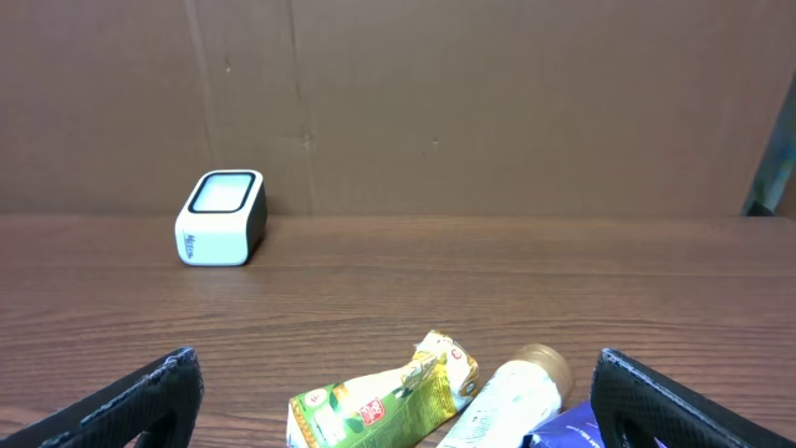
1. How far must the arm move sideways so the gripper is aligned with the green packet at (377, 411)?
1.1 centimetres to the left
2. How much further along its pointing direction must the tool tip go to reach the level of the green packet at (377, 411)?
about 10.8 centimetres
